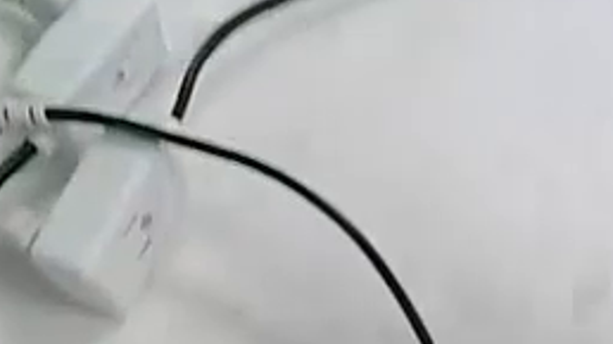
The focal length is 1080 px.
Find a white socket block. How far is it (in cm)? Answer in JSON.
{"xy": [103, 236], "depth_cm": 27.3}
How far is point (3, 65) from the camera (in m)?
0.32
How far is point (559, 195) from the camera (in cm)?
30.4
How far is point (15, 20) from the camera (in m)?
0.33
